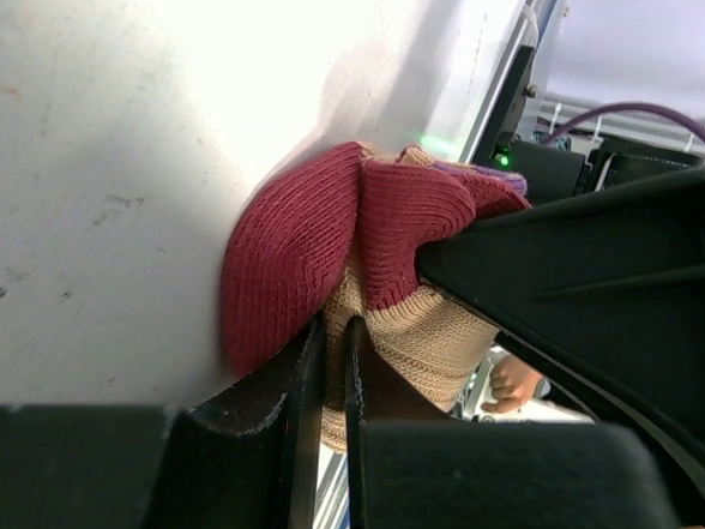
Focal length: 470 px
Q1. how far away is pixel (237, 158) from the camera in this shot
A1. 96 mm

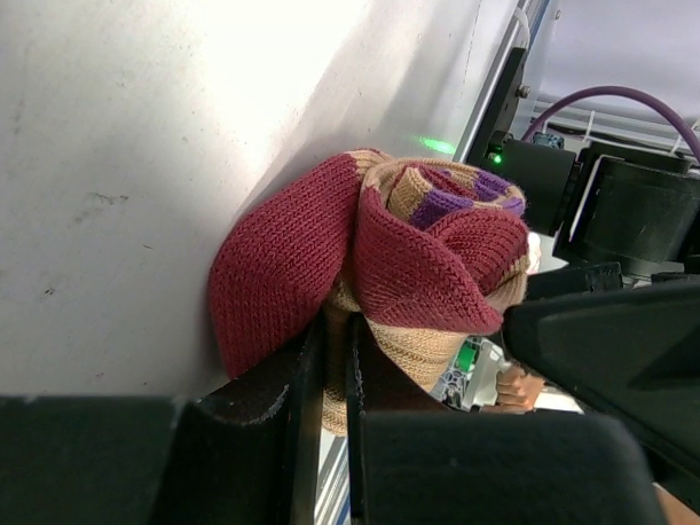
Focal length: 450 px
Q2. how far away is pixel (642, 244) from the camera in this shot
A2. 266 mm

